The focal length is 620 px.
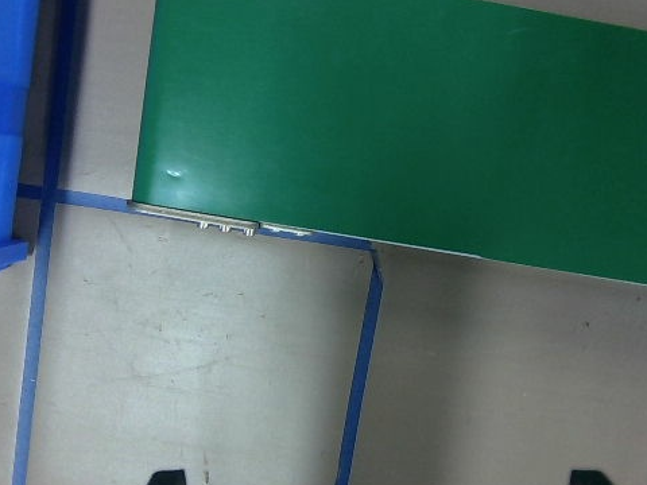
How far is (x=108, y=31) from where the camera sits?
1.434 feet

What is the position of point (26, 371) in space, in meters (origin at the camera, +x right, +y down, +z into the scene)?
(-0.220, 0.095, 0.464)

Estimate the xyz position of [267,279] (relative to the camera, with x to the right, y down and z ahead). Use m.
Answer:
(-0.041, 0.027, 0.458)

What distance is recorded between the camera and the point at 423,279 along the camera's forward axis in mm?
459

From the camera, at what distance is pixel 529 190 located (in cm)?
38.0

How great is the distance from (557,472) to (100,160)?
1.356 feet

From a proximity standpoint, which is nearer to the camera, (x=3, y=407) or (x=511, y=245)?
(x=511, y=245)

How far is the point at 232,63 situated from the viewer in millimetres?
372

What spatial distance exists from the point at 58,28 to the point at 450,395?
384 millimetres

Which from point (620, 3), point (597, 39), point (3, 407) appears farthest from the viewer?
point (3, 407)

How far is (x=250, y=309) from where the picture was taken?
460 mm

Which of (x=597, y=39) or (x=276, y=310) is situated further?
(x=276, y=310)

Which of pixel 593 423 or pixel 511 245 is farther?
pixel 593 423

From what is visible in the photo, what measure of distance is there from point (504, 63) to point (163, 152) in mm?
210

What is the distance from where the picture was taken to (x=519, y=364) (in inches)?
18.35

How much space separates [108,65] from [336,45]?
0.561ft

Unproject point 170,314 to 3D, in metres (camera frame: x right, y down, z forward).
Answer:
(-0.112, 0.053, 0.460)

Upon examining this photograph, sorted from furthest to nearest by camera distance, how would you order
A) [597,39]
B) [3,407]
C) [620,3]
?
[3,407], [620,3], [597,39]

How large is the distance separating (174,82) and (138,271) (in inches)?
5.91

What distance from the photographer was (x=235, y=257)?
1.495ft

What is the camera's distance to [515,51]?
37.2 centimetres

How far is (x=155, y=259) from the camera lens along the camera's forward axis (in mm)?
455

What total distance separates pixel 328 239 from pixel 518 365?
17.2 centimetres
